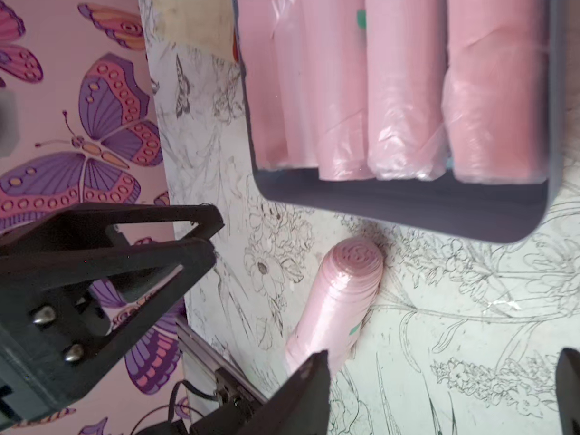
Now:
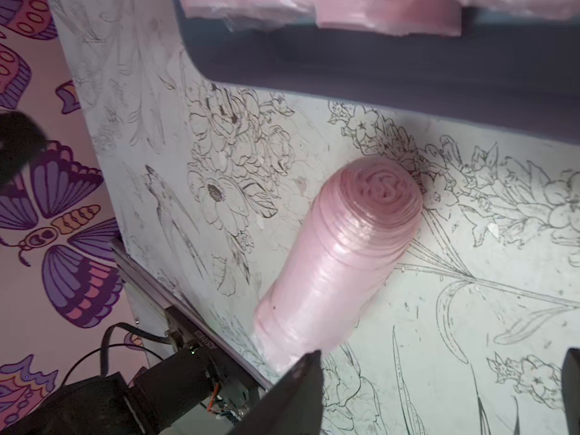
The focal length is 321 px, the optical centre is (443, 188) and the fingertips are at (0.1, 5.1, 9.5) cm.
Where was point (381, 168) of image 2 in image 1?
[358, 243]
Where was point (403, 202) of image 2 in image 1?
[368, 261]
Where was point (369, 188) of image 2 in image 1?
[349, 254]
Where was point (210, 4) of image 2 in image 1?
[274, 164]
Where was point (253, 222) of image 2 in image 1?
[287, 287]
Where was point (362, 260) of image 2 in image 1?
[344, 296]
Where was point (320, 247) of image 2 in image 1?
[322, 290]
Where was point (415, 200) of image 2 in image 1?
[376, 260]
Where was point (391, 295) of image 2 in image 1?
[372, 329]
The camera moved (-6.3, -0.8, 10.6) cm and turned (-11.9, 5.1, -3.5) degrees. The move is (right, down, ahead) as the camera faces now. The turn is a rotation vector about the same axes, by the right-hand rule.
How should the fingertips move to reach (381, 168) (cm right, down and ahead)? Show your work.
Same point in image 1: (358, 243)
Lens distortion: small
With the camera's turn undone = (358, 243) rotated by (11.9, -5.1, 3.5) degrees = (327, 170)
Shift in x = 327 - 381 = -54 px
Pixels from centre = 327 - 443 = -116 px
Depth = (focal length × move right - pixels from centre × move ahead) / shift = (321 × (-6.3) - (-116) × 10.6) / (-54) = (-2022.3 - (-1229.6)) / (-54) = -792.7 / (-54) = 14.7 cm
Right of the camera = (x - centre x) × depth / focal length = (381 - 443) × 14.7 / 321 = -2.8 cm
Down from the camera = (y - centre y) × depth / focal length = (168 - 188) × 14.7 / 321 = -0.9 cm
Offset = (right, down, depth) - fingertips = (-2.8, -0.9, 14.7) - (0.1, 5.1, 9.5) = (-2.9, -6.0, 5.2) cm
If I closed now, would that point be between the fingertips? no
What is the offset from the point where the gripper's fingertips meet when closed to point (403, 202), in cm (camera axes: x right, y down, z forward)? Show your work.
Same point in image 1: (368, 261)
Lens distortion: small
With the camera's turn undone = (368, 261) rotated by (11.9, -5.1, 3.5) degrees = (337, 189)
Shift in x = 337 - 403 = -66 px
Pixels from centre = 337 - 443 = -106 px
Depth = (focal length × move right - pixels from centre × move ahead) / shift = (321 × (-6.3) - (-106) × 10.6) / (-66) = (-2022.3 - (-1123.6)) / (-66) = -898.7 / (-66) = 13.6 cm
Right of the camera = (x - centre x) × depth / focal length = (403 - 443) × 13.6 / 321 = -1.7 cm
Down from the camera = (y - centre y) × depth / focal length = (202 - 188) × 13.6 / 321 = 0.6 cm
Offset = (right, down, depth) - fingertips = (-1.7, 0.6, 13.6) - (0.1, 5.1, 9.5) = (-1.8, -4.5, 4.1) cm
If I closed now, would that point be between the fingertips? no
